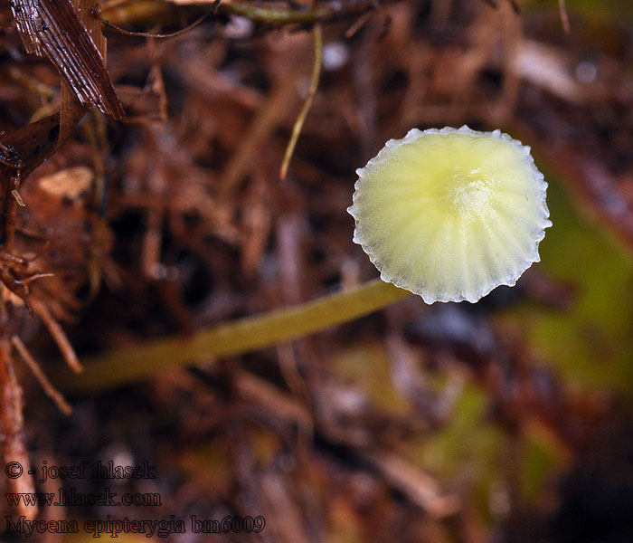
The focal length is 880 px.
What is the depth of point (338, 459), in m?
0.06
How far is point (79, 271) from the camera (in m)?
0.05
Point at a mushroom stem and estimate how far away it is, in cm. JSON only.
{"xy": [231, 338], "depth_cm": 5.5}
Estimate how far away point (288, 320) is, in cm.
5.1
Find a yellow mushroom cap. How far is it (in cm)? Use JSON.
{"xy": [450, 213], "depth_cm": 3.9}
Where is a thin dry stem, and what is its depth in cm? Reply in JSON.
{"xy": [307, 102], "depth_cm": 4.9}
